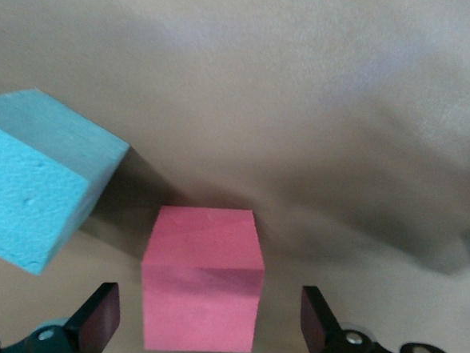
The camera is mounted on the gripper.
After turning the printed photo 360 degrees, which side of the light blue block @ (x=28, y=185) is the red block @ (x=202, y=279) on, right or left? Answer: Right.
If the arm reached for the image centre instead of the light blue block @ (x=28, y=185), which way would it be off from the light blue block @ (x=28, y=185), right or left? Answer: Right.
